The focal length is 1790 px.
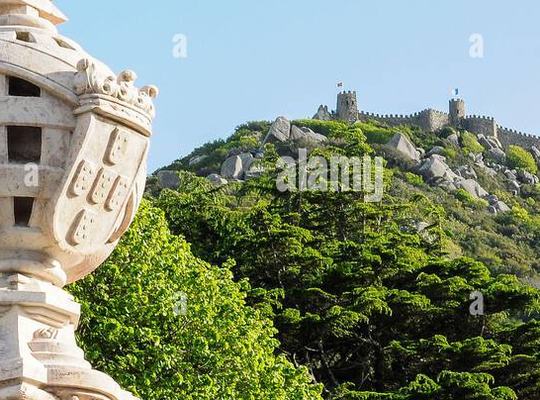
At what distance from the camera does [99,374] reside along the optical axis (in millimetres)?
7457

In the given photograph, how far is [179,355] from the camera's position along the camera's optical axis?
23655 mm

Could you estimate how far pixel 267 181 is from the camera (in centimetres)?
4266

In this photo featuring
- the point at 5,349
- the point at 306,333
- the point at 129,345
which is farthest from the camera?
the point at 306,333

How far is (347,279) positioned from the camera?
38136mm

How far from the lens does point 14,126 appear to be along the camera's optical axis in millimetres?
7677

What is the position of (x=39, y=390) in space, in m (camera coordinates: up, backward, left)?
(-0.77, -7.25, 0.93)

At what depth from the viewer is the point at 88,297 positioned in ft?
77.3

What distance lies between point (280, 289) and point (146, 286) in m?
11.6

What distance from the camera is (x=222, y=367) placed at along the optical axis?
24.1 m

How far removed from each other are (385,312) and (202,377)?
46.1 ft

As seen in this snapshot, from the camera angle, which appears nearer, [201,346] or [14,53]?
[14,53]

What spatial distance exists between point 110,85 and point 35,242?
735mm

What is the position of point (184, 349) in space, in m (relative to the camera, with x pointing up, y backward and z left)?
(-1.99, -23.98, 1.14)

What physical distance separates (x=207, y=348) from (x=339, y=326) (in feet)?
40.8

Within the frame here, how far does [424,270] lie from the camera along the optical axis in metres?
39.3

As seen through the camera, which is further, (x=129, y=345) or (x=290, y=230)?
(x=290, y=230)

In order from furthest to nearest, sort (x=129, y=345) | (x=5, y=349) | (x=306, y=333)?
(x=306, y=333)
(x=129, y=345)
(x=5, y=349)

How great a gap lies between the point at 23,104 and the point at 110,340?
15.4m

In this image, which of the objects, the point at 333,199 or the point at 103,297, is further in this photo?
the point at 333,199

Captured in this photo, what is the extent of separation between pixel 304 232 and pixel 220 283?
12.0 metres

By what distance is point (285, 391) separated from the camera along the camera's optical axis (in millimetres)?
25648

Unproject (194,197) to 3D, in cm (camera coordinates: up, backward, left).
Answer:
(5, -3936, 165)
